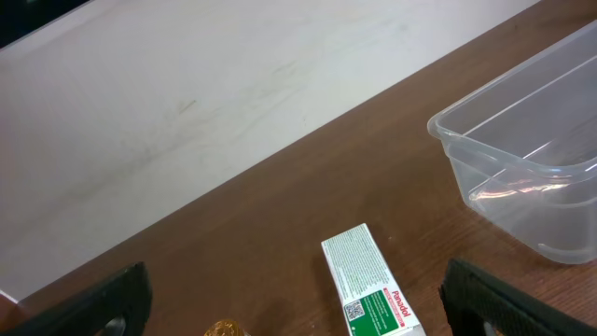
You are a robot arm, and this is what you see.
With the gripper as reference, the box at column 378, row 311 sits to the right.
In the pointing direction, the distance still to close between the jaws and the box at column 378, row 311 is 8.8 cm.
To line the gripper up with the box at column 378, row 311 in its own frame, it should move 6.0 cm right and 12.6 cm down.
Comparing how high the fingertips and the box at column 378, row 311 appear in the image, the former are higher.
